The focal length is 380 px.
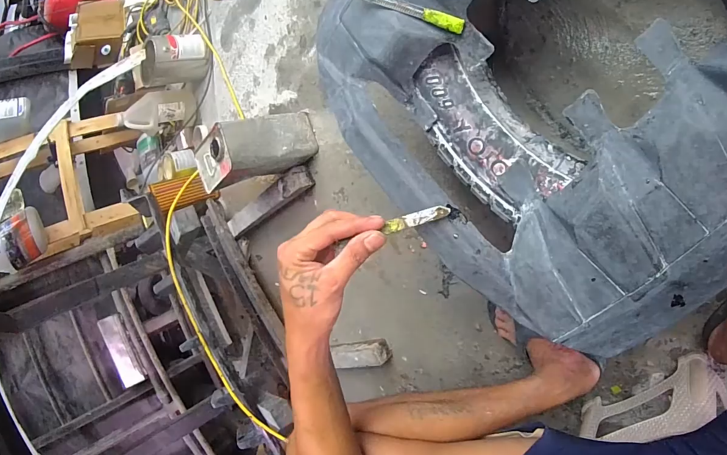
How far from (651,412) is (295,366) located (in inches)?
26.00

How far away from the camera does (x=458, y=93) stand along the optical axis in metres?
0.38

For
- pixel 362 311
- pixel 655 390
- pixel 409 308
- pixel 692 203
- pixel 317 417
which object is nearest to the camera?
pixel 692 203

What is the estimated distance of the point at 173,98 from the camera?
1.11 m

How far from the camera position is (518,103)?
504 mm

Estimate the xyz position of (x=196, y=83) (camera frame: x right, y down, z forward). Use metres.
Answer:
(-0.614, -0.500, 1.171)

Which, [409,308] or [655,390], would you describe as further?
[409,308]

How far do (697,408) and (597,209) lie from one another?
15.45 inches

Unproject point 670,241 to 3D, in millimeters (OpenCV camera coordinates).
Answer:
(257, 11, 238)

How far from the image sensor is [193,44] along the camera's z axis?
3.360 ft

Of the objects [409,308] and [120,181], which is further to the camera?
[120,181]

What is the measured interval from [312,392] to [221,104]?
3.290 feet

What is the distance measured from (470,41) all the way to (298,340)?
0.34 m

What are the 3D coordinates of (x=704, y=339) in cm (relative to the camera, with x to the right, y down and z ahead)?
(55.0, 18.8, 40.2)

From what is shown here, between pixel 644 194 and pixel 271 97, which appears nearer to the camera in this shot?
pixel 644 194

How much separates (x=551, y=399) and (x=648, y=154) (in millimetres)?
399

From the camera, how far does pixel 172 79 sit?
1.05m

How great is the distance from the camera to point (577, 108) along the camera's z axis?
28.5 centimetres

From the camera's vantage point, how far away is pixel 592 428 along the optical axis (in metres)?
0.49

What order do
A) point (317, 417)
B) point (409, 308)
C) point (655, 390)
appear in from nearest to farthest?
point (317, 417) < point (655, 390) < point (409, 308)

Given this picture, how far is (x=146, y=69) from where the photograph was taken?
3.252ft

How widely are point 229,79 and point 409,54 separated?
0.84 meters

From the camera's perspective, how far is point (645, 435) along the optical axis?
35.6 centimetres
